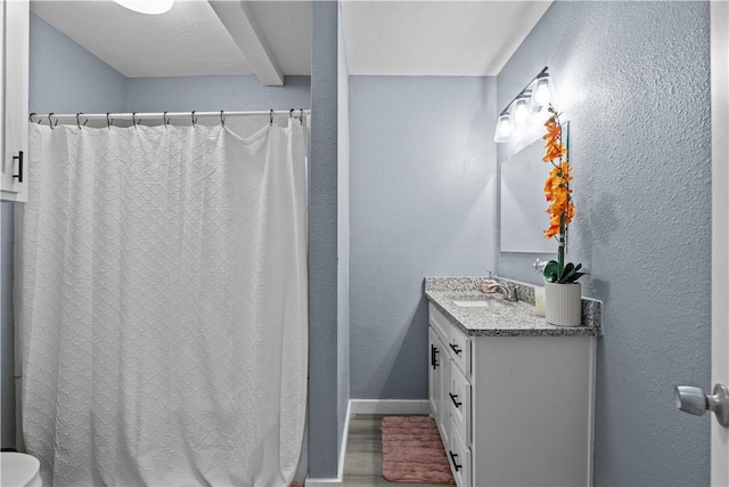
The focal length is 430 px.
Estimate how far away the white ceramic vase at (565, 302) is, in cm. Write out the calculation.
Endpoints: (563, 283), (563, 326)
True span ≈ 17.7 cm
Span in the image = 326 − 283 = 43 px
Distance = focal length × true span ÷ span in the image = 430 × 17.7 ÷ 43 = 177.0 cm
